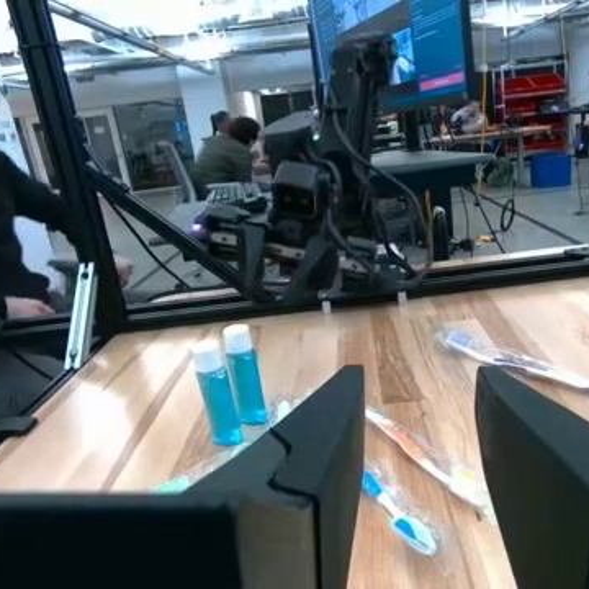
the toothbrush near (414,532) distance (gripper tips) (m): 0.257
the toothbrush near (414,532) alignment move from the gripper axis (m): 0.016 right; 0.199 down
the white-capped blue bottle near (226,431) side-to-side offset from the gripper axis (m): 0.134 left
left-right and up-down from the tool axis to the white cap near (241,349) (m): 0.114 left; 0.132 down
